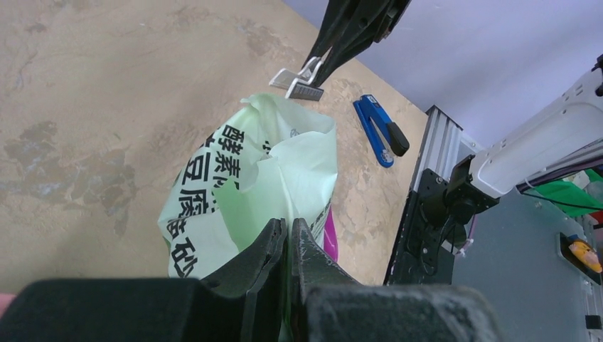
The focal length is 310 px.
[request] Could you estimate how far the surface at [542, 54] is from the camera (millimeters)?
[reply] Around 582 mm.
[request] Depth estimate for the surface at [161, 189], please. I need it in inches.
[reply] Depth: 15.9 in.
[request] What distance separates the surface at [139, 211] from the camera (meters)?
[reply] Roughly 0.381 m.
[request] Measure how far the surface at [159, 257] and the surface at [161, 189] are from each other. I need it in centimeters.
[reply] It comes to 8.9 cm.
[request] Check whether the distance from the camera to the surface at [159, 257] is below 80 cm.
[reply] yep
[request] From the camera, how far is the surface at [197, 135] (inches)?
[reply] It's about 18.0 in away.
